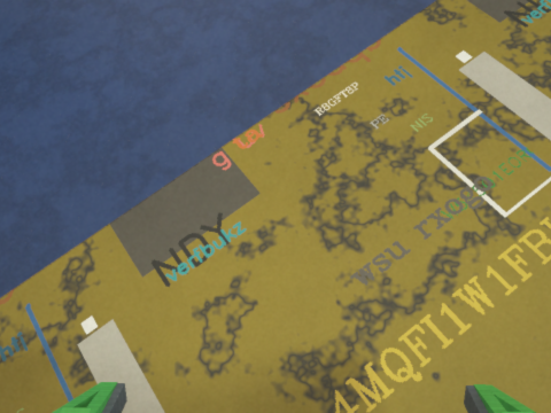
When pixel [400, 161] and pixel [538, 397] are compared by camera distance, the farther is pixel [400, 161].
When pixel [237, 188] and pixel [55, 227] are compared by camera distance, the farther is pixel [55, 227].
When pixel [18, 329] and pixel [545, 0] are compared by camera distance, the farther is pixel [545, 0].
